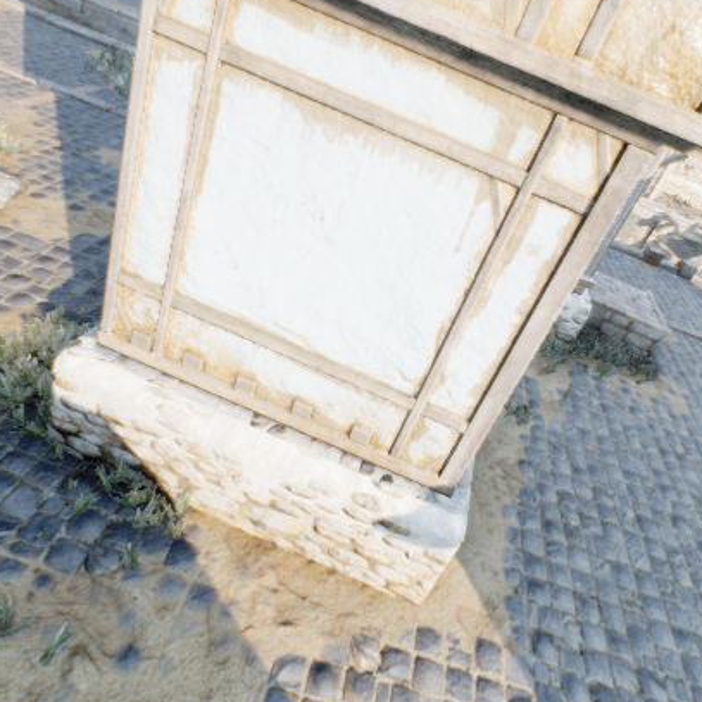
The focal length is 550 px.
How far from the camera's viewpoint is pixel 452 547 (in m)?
4.34

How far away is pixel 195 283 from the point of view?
4.05m

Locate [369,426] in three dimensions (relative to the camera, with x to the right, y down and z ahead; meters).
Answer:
(0.17, 0.55, 4.30)

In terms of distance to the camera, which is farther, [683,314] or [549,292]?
[683,314]

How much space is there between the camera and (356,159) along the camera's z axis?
3.23m

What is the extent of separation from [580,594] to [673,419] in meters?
4.21

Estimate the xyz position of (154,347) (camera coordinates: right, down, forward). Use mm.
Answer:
(-1472, -61, 4427)

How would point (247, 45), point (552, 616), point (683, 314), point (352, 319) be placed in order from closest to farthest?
point (247, 45) → point (352, 319) → point (552, 616) → point (683, 314)

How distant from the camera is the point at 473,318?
3.57 meters

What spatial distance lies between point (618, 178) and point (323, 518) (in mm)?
3265

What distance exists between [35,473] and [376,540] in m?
2.71

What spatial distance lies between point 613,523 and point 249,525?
157 inches

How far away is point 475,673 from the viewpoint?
4510 millimetres

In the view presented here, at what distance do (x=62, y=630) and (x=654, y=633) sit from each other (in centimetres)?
485

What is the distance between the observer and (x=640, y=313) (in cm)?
920

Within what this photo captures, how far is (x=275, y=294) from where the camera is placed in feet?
12.8

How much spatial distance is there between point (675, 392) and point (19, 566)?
9.03 metres

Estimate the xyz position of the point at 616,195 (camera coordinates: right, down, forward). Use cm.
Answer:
(149, -87, 287)

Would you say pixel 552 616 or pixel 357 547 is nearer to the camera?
pixel 357 547

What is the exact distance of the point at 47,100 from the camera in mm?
10200

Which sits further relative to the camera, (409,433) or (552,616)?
(552,616)

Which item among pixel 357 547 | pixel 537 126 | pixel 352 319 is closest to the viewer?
pixel 537 126

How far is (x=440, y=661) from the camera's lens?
451 centimetres
